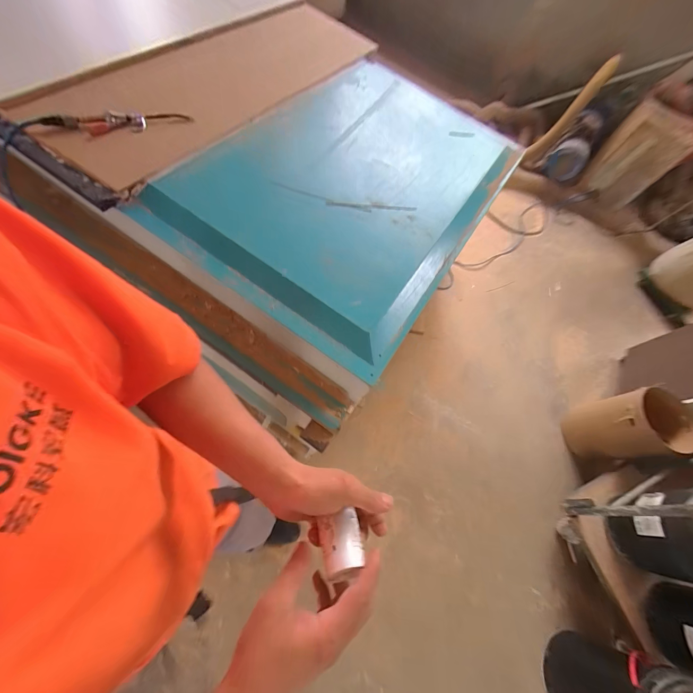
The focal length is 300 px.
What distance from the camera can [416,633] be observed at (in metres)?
1.10

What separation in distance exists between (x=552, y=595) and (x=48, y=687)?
1592 millimetres

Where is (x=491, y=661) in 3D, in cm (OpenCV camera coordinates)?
(51.1, 111.0, 106.6)

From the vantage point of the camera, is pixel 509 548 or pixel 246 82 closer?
pixel 246 82

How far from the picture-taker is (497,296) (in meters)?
1.87

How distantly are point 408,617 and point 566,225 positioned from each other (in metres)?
2.61

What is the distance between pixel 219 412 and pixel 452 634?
4.380 ft

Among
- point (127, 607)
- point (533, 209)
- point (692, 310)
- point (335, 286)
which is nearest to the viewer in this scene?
point (127, 607)

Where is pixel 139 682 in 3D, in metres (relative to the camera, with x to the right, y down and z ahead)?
(-0.609, 0.989, 0.892)

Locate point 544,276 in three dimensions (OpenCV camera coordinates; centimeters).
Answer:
(131.2, -46.2, 200.4)

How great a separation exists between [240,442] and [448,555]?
4.167ft

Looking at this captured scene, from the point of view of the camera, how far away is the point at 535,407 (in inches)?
61.96

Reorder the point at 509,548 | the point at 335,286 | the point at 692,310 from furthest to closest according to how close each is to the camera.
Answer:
1. the point at 692,310
2. the point at 509,548
3. the point at 335,286

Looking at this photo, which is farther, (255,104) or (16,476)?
(255,104)

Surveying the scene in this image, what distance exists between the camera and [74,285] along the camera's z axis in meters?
0.25

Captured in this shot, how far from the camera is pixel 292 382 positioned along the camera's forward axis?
0.77 m

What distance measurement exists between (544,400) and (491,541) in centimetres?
76.8

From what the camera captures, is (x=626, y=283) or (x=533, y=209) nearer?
(x=626, y=283)

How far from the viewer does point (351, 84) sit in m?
1.18

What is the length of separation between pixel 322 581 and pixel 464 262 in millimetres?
1930

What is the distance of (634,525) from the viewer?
1.05 metres

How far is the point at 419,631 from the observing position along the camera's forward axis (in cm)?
110.0

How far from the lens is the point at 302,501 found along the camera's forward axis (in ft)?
0.97
